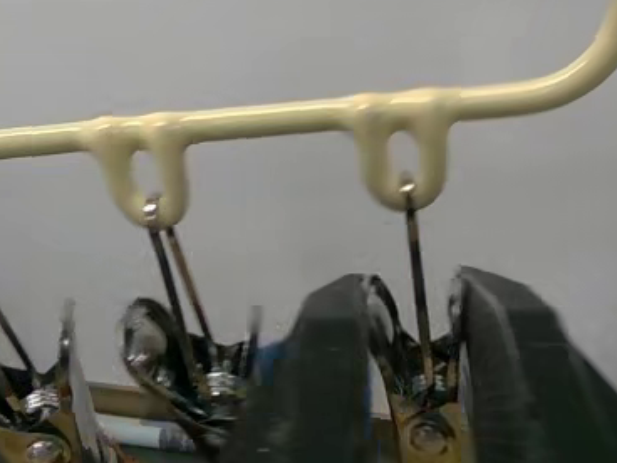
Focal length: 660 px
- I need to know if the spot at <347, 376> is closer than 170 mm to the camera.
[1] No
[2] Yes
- [2]
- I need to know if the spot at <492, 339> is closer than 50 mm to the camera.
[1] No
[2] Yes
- [1]
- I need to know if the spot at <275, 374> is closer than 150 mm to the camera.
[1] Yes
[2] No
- [1]
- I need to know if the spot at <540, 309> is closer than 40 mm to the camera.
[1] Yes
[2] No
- [2]
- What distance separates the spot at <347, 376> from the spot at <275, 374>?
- 0.8 cm
